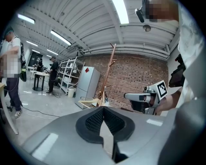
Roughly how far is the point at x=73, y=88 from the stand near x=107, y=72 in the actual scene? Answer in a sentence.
Going straight from the point at x=73, y=88 to the stand near x=107, y=72 covers 2852 mm.
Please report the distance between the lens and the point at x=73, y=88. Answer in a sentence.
The point at x=73, y=88 is at a depth of 2756 mm.
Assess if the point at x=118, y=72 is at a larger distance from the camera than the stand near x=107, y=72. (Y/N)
Y
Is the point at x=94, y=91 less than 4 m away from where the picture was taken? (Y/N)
Y
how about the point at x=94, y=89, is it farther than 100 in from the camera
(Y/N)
N
